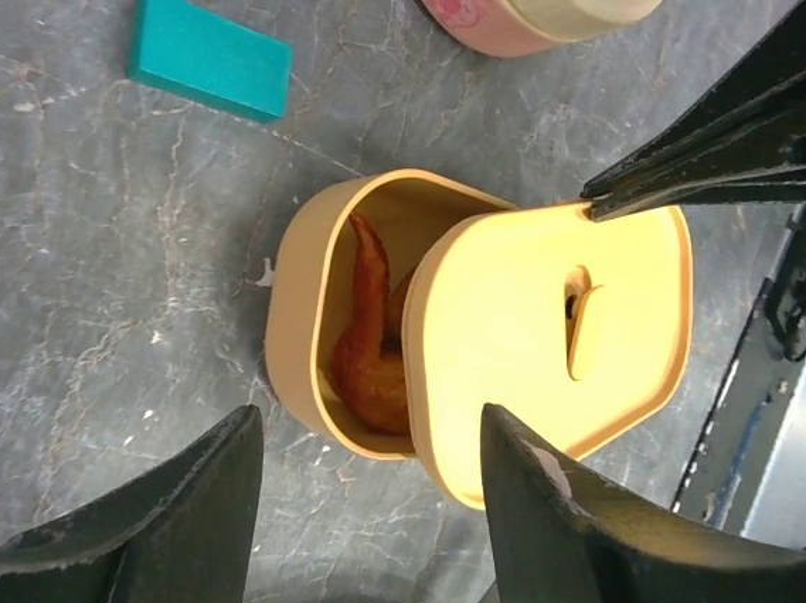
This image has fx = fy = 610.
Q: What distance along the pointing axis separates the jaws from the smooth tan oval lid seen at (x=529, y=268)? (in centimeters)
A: 8 cm.
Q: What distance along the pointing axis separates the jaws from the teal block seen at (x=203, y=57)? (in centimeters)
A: 11 cm.
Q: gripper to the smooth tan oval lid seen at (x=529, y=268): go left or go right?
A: Right.
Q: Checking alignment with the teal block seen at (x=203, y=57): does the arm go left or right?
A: Left.
